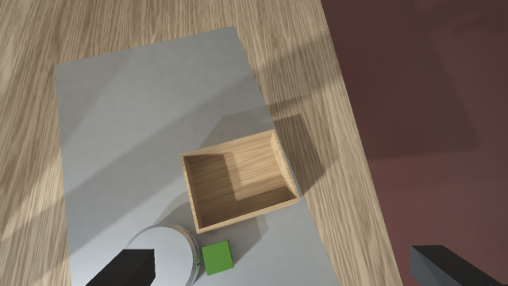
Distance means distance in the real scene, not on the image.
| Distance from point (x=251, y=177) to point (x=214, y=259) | 11.3 centimeters |
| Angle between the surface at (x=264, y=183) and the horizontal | 0° |
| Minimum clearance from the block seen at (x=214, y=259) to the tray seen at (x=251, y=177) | 1.6 centimeters |
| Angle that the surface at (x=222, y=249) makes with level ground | 0° |
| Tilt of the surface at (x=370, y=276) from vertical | 90° |
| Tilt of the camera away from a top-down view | 21° |
